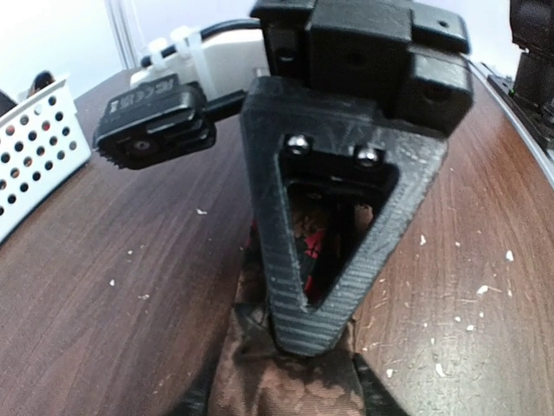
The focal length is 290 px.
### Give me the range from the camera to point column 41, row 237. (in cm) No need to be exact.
17 cm

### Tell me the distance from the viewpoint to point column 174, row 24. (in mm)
525 mm

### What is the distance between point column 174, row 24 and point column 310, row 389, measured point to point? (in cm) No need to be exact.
71 cm

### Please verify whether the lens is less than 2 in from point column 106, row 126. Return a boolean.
False

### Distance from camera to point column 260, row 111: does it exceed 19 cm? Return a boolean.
False

